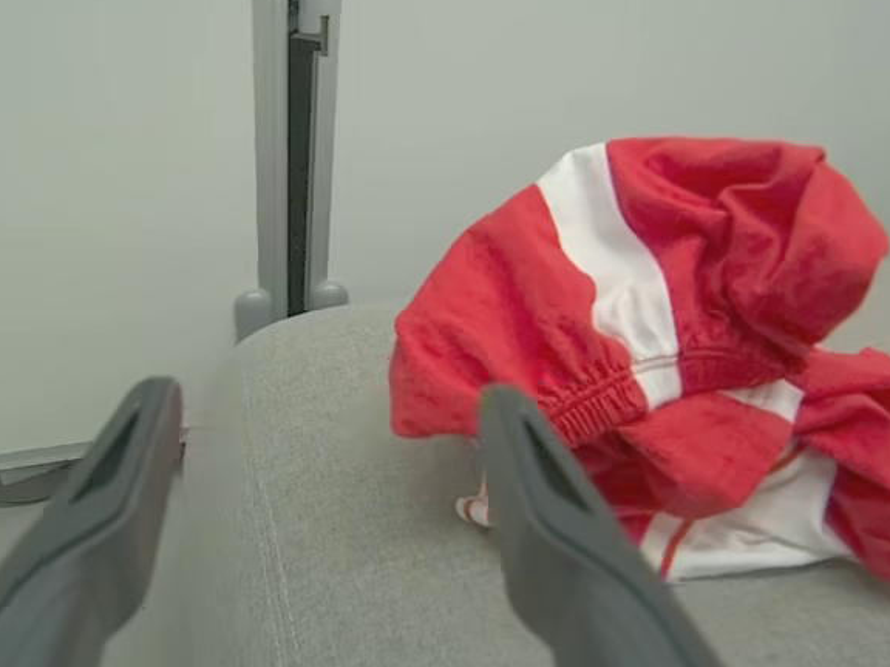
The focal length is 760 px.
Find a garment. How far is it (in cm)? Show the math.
Pixel: (645, 292)
Edge pixels: (697, 575), (705, 141)
Span in pixels = sqrt((705 - 697)**2 + (575 - 141)**2) = 434 px
True span ~ 16.5 cm
Depth = focal length * true span / span in pixels = 760 * 16.5 / 434 = 28.9 cm
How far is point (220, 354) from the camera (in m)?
0.80
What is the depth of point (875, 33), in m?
0.80
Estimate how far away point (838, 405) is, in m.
0.27
